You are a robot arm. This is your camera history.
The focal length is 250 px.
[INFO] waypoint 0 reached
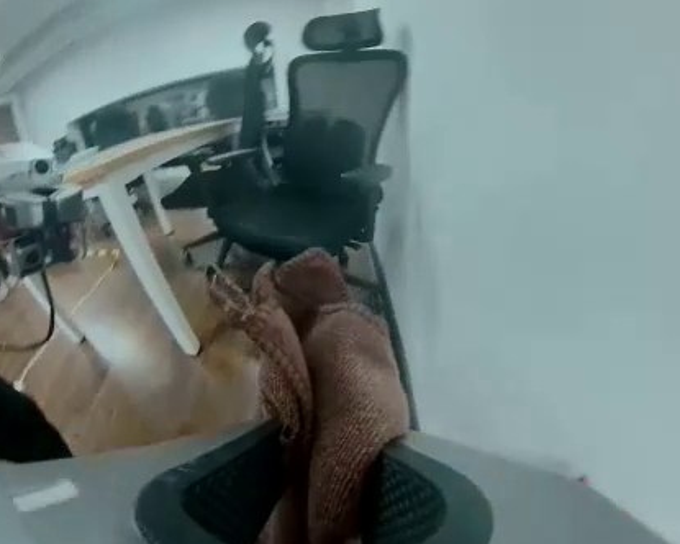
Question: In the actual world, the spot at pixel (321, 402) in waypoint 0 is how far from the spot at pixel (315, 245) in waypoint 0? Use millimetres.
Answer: 587

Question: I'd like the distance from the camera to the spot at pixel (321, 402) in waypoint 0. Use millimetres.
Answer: 84

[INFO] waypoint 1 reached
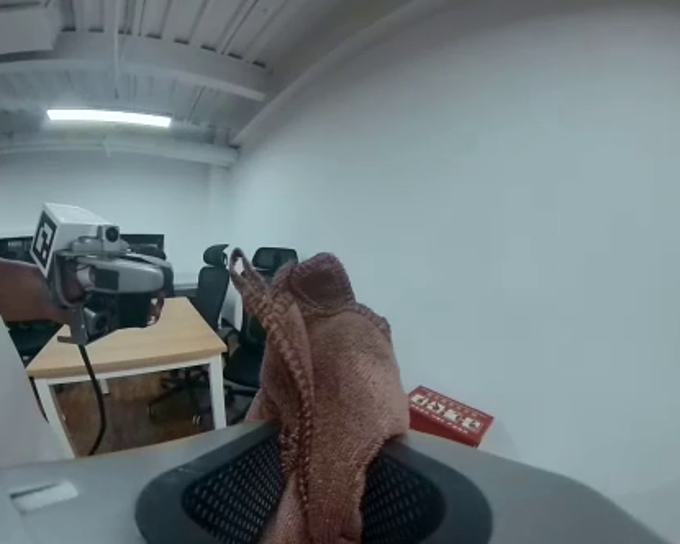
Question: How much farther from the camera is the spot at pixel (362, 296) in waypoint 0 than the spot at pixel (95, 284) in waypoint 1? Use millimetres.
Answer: 782

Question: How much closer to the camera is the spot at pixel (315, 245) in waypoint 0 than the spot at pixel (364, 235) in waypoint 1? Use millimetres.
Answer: 605

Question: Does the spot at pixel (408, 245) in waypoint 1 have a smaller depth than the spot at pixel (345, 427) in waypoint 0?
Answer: No

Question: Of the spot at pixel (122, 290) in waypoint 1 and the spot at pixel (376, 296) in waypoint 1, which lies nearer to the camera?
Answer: spot at pixel (122, 290) in waypoint 1

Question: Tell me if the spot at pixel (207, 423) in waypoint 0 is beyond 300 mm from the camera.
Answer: Yes

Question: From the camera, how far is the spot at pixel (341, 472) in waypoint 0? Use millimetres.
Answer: 66

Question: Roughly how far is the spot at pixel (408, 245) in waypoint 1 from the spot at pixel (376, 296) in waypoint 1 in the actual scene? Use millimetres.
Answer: 293

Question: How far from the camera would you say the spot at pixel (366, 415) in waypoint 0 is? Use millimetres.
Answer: 77

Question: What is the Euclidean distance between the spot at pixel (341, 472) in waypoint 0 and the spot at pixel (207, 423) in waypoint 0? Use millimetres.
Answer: 814

